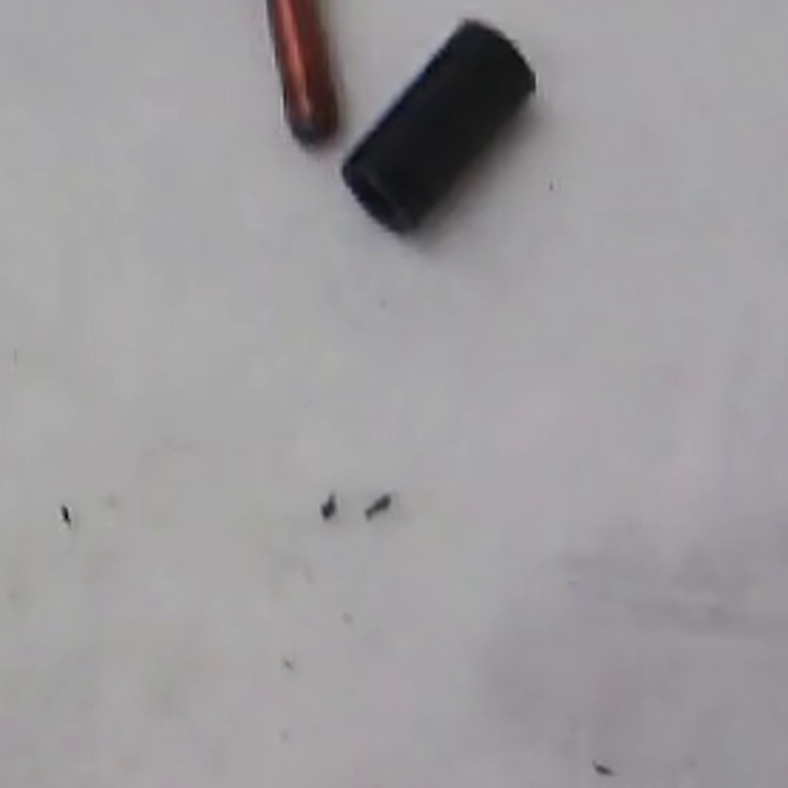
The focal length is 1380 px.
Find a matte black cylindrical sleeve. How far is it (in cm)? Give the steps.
Position in the image: (477, 83)
Edge pixels: (369, 209), (511, 44)
Size in pixels = √((511 − 369)² + (209 − 44)²) = 218 px
Physical size ≈ 3.7 cm
Distance = focal length × physical size ÷ size in pixels = 1380 × 3.7 ÷ 218 = 23.4 cm
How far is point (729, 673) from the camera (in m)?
0.229
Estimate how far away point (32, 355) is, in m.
0.266
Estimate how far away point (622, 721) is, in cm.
23.2
